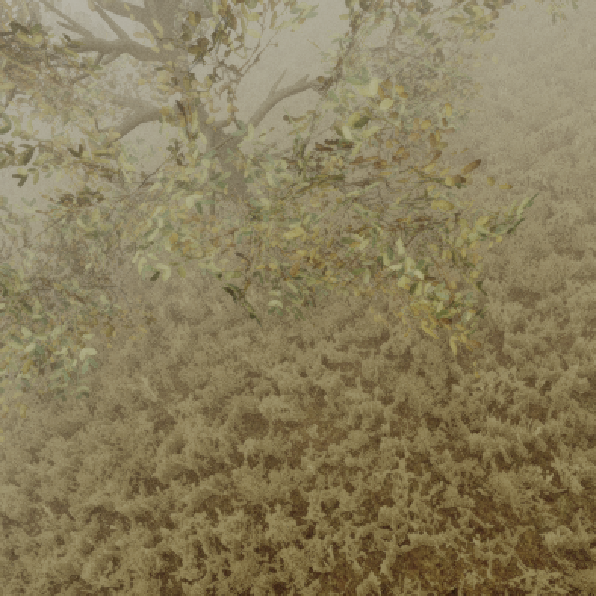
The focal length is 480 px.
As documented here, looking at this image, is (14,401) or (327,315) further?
(14,401)

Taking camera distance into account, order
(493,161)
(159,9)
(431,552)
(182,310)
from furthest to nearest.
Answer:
(493,161) → (182,310) → (159,9) → (431,552)

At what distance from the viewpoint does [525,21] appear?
14.1 m

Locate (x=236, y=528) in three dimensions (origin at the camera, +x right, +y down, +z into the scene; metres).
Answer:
(-0.87, 3.12, 6.61)

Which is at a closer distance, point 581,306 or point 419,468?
point 419,468

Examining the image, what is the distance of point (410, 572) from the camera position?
5.92 meters

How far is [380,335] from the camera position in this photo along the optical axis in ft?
25.6

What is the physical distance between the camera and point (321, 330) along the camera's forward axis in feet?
27.9

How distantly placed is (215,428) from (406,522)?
2.99 meters

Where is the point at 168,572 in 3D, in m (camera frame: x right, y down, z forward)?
(-1.67, 3.47, 6.10)

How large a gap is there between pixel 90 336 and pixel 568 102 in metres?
10.7

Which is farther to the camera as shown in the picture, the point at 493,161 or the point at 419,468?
the point at 493,161

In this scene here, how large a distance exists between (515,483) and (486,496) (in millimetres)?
474

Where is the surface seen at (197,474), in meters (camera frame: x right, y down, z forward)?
(-1.57, 2.67, 7.31)

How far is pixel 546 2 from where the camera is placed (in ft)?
47.7

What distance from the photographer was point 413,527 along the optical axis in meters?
5.86

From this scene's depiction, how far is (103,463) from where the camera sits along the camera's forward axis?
756 cm

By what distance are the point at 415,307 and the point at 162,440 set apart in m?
4.99

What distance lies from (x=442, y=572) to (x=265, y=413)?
305cm

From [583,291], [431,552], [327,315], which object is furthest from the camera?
[327,315]

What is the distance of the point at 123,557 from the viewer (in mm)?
6574

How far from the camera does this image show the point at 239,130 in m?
5.61

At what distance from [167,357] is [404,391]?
14.4 feet
